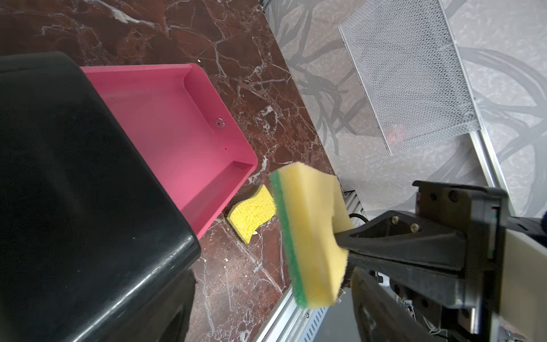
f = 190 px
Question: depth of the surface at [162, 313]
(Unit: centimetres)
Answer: about 7.0 centimetres

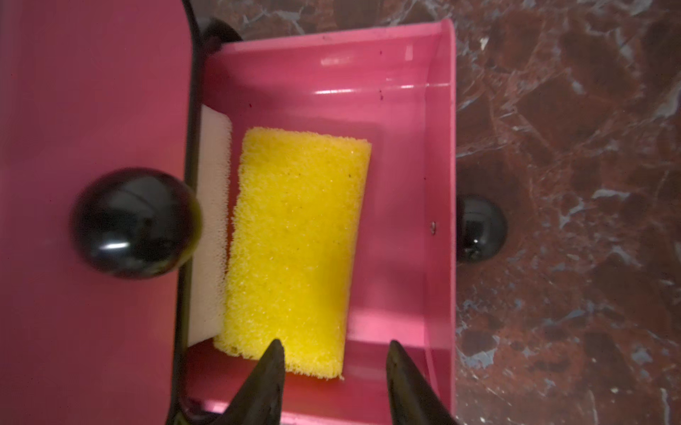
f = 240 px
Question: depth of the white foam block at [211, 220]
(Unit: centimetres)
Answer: about 11.9 centimetres

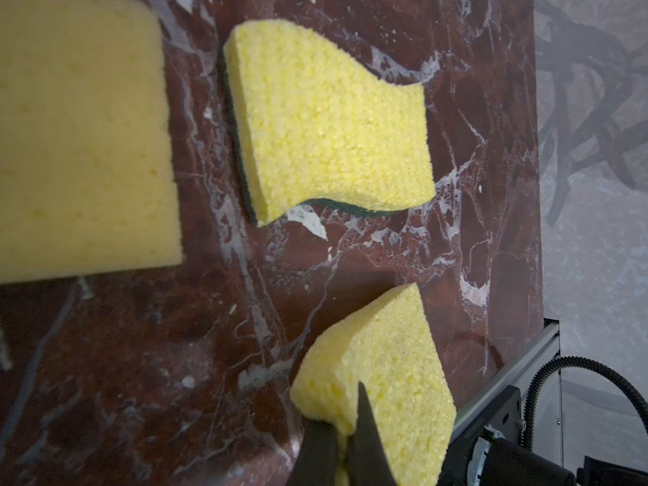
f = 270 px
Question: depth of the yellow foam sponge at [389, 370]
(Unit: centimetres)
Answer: about 10.9 centimetres

